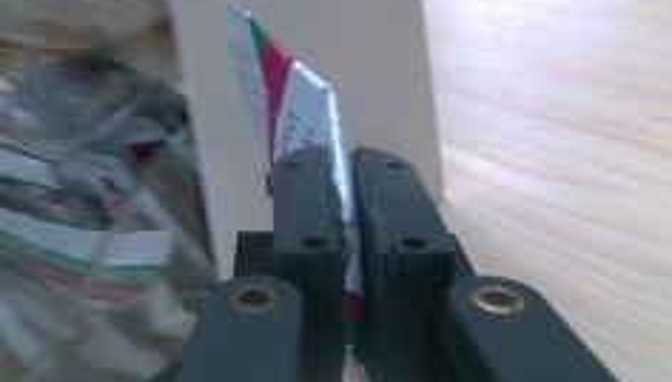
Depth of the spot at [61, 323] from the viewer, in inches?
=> 7.0
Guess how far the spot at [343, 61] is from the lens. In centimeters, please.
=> 19.6
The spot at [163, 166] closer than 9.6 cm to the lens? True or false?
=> False
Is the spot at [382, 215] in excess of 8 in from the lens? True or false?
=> False
